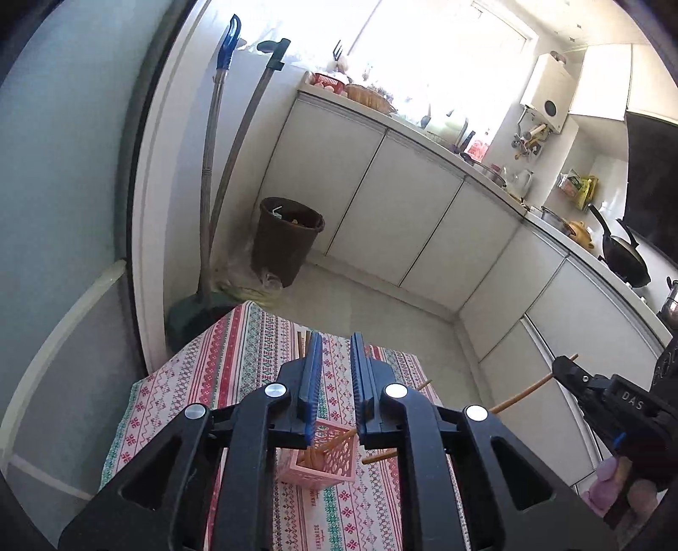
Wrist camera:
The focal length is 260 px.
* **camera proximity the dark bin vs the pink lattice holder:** The pink lattice holder.
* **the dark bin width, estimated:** 0.211 m.
